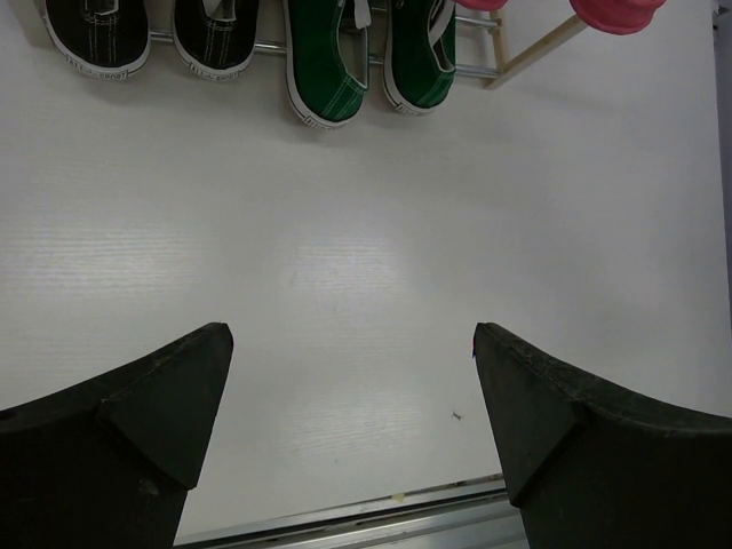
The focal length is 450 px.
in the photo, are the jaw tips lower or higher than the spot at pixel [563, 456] Higher.
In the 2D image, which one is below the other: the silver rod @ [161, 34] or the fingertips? The fingertips.
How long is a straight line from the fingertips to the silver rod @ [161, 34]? 361 millimeters.
